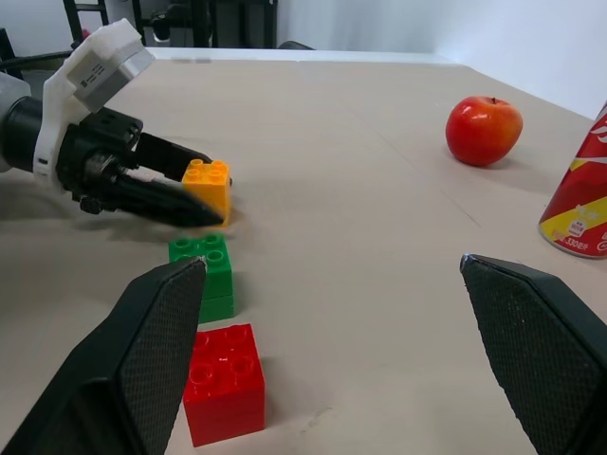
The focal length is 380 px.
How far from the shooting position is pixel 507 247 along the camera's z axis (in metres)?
0.287

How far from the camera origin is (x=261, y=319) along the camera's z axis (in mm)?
218

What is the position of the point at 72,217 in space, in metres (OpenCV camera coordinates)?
(-0.171, -0.008, 0.280)

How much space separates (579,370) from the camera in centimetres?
6.1

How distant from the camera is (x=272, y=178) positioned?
1.152 feet

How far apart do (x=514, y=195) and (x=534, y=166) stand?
9.2 cm

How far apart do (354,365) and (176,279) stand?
0.140 m

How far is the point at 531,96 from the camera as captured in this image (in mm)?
683

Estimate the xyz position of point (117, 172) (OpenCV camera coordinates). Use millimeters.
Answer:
(-121, -37, 248)

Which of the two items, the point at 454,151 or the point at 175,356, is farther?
the point at 454,151

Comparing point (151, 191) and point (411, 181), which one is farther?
point (411, 181)

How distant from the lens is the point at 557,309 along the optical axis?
0.224 ft

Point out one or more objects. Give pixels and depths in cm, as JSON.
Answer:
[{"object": "red cube", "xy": [224, 380], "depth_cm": 15.1}]

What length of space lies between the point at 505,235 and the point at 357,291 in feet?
0.486

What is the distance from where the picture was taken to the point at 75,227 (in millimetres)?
269

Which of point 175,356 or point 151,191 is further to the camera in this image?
point 151,191

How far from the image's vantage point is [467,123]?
0.390m

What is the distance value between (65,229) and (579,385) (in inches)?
11.69
